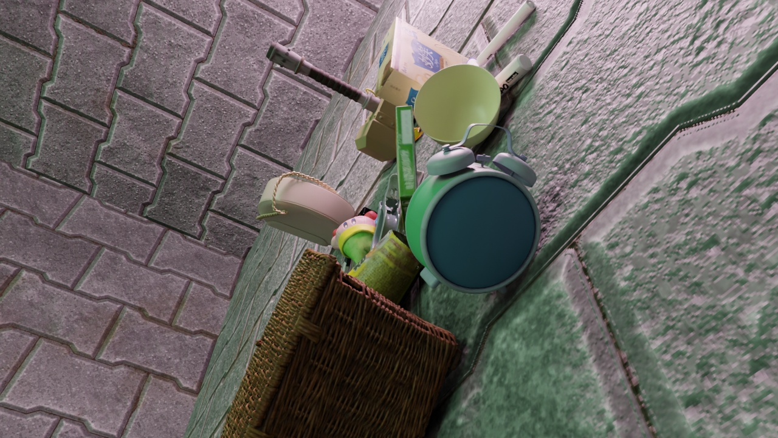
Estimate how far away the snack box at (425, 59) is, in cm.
91.1
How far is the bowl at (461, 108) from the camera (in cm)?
77.6
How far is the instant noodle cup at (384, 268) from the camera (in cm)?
78.0
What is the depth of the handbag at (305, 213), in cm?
127.0
